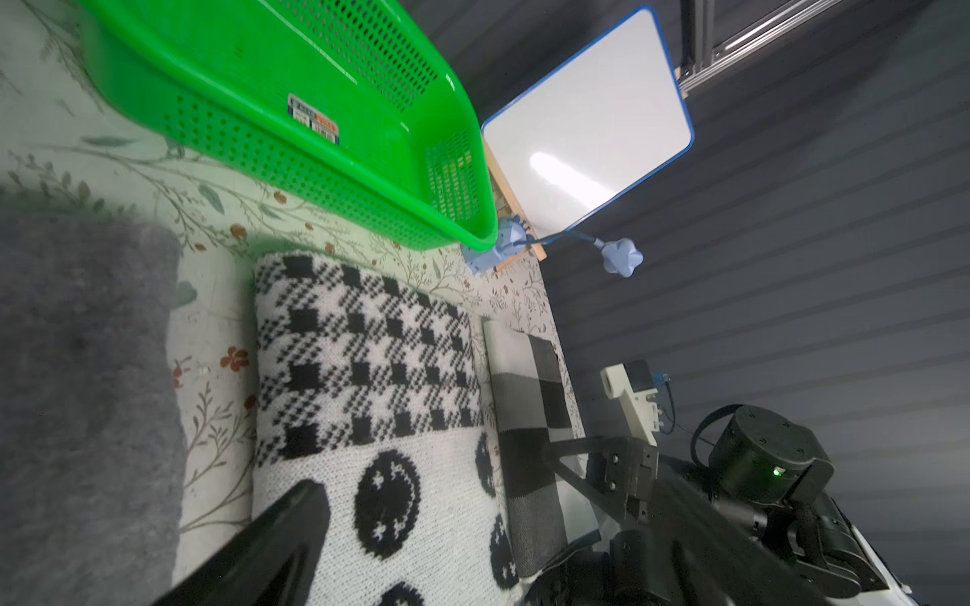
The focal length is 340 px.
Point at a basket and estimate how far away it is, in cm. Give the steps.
Location: (318, 93)
Edges: (144, 124), (478, 124)
Apparent size = 478 - 144 = 334 px
Actual size ~ 34.5 cm
Depth = focal length * actual size / apparent size = 340 * 34.5 / 334 = 35.1 cm
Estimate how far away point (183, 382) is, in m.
0.206
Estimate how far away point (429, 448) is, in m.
0.287
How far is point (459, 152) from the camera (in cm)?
46.4
